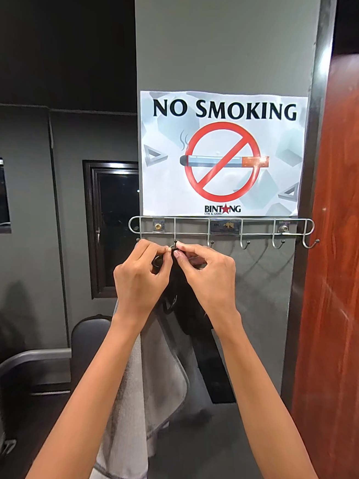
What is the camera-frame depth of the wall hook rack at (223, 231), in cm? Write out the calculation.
Edges: (129, 229), (314, 231)
Physical size across the line of sight ≈ 35.5 cm
Apparent size = √((314 − 129)² + (231 − 229)²) = 185 px
Focal length ≈ 170 px
Depth = focal length × physical size / apparent size = 170 × 35.5 / 185 = 32.6 cm
